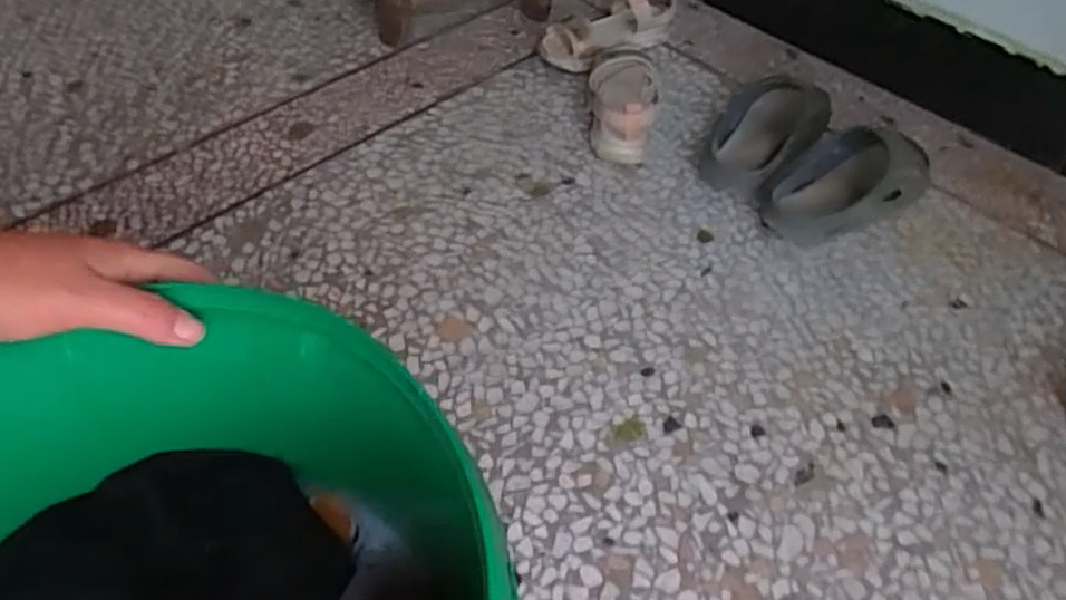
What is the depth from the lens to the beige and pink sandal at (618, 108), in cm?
105.8
